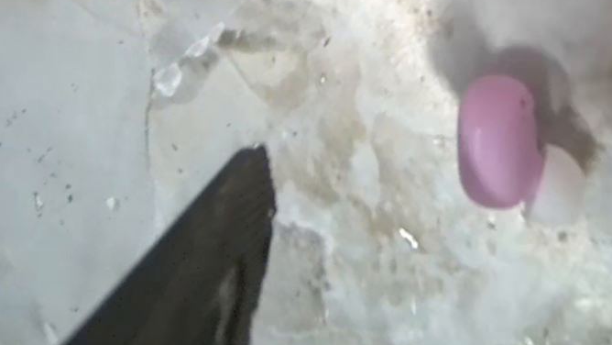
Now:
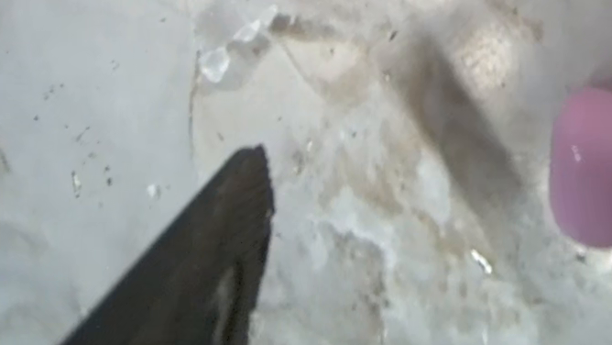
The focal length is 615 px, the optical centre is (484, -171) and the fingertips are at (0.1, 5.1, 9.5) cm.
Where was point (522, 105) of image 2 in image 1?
[439, 95]
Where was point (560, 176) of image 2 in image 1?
[470, 154]
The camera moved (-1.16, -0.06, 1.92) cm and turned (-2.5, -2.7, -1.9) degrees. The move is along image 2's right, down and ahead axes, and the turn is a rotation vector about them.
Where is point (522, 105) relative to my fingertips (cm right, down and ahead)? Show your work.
Same point in image 1: (439, 95)
Lens distortion: small
Without the rotation = (439, 95) rotated by (2.5, 2.7, 1.9) degrees = (460, 62)
Disparity in x = 460 - 522 = -62 px
Pixels from centre = 460 - 484 = -24 px
Depth = (focal length * move right - pixels from centre * move ahead) / disparity = (615 * (-1.16) - (-24) * 1.92) / (-62) = (-713.4 - (-46.08)) / (-62) = -667.32 / (-62) = 10.8 cm
Right of the camera ≈ 0.7 cm
Down from the camera ≈ 4.5 cm
From the fingertips = (right, down, depth) - fingertips = (0.7, 4.5, 10.8) - (0.1, 5.1, 9.5) = (0.6, -0.6, 1.3) cm
Between the fingers? maybe
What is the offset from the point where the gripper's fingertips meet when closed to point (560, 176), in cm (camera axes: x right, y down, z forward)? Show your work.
Same point in image 1: (470, 154)
Lens distortion: small
Without the rotation = (470, 154) rotated by (2.5, 2.7, 1.9) degrees = (489, 120)
Disparity in x = 489 - 560 = -71 px
Pixels from centre = 489 - 484 = 5 px
Depth = (focal length * move right - pixels from centre * move ahead) / disparity = (615 * (-1.16) - 5 * 1.92) / (-71) = (-713.4 - 9.6) / (-71) = -723 / (-71) = 10.2 cm
Right of the camera ≈ 1.3 cm
Down from the camera ≈ 5.4 cm
From the fingertips = (right, down, depth) - fingertips = (1.3, 5.4, 10.2) - (0.1, 5.1, 9.5) = (1.2, 0.3, 0.7) cm
Between the fingers? yes
